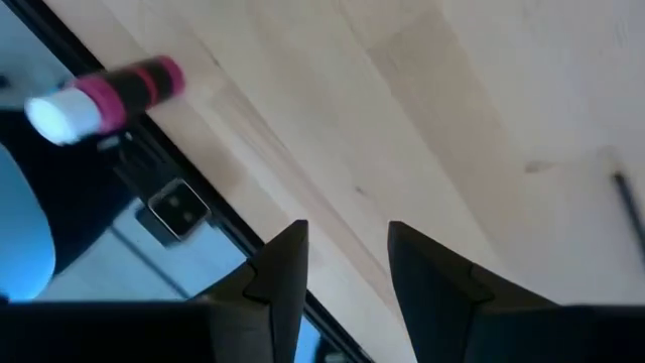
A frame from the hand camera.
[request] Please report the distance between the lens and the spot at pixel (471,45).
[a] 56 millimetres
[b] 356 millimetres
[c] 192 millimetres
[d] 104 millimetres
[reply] [c]
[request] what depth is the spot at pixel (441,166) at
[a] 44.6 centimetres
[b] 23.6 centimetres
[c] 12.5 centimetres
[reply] [b]
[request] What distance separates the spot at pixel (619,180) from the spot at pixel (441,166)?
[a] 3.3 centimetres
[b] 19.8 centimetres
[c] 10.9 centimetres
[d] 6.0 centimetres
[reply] [c]
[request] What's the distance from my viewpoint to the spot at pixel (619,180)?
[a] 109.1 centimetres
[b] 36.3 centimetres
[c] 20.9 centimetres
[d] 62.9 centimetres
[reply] [c]
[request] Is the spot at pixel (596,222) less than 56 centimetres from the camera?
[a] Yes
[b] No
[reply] [a]
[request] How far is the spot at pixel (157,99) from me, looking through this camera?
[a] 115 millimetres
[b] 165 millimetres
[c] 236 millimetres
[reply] [c]
